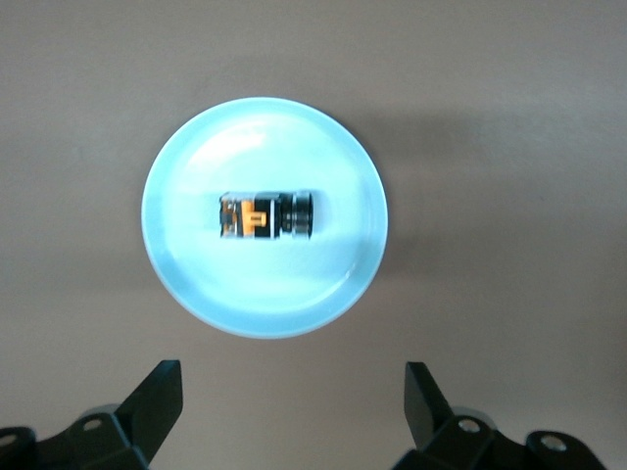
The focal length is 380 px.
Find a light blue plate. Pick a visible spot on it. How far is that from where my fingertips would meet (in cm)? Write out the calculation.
Where the fingertips would meet: pixel (292, 382), depth ≈ 16.4 cm
Light blue plate: pixel (281, 288), depth ≈ 31.8 cm
Forward = object depth - fingertip depth = 31.8 - 16.4 = 15.4 cm
Right of the fingertips ≈ -1.9 cm
Down from the fingertips ≈ -2.1 cm
Total distance = √(forward² + right² + down²) = √(15.4² + (-1.9)² + (-2.1)²) = 15.7 cm
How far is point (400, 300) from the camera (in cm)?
32.7
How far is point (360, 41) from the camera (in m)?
0.274
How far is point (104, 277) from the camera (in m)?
0.318
